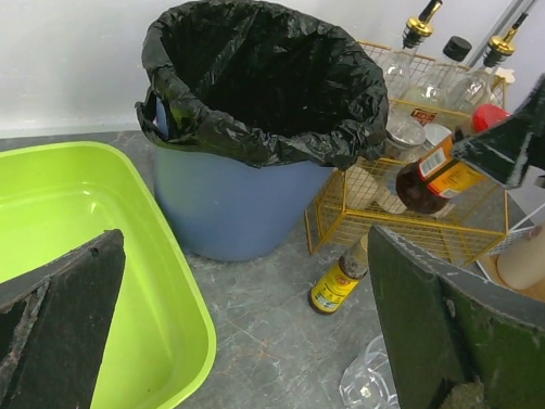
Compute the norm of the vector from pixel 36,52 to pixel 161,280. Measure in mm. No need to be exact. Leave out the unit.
358
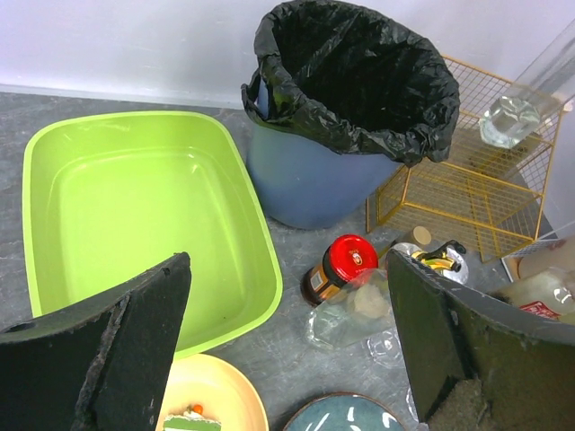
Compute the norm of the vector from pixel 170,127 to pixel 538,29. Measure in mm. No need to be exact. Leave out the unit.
757
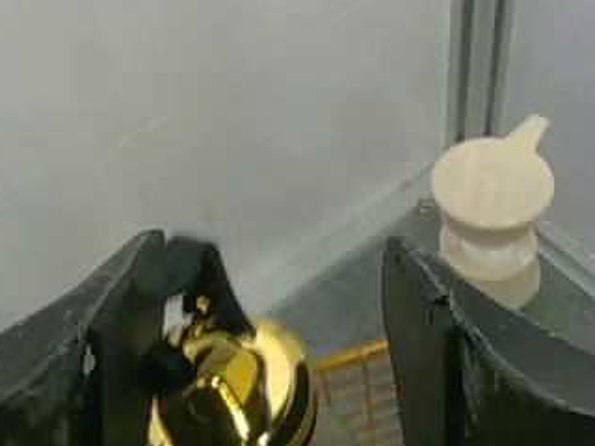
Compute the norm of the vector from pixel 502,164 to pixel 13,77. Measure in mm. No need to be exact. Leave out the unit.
217
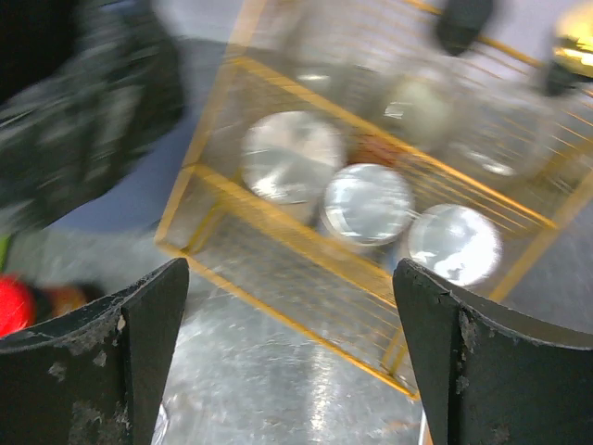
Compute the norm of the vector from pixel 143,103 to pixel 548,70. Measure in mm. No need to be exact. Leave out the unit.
213
